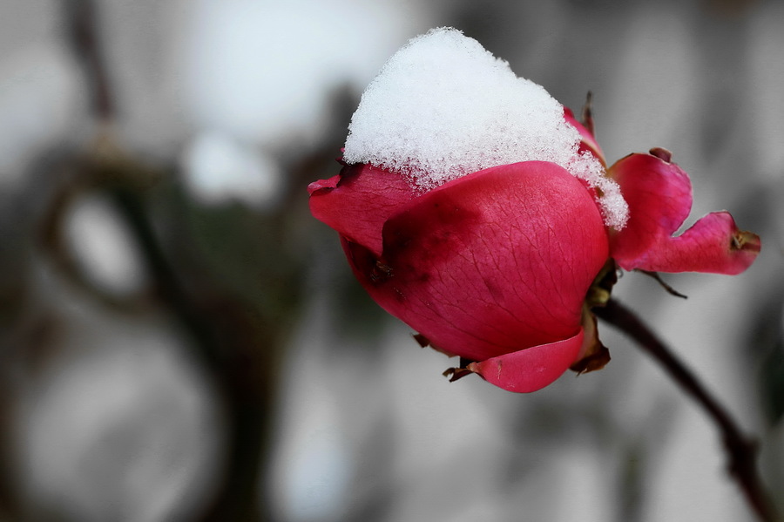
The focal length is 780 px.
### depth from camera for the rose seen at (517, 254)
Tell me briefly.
Maybe 0.089 metres.

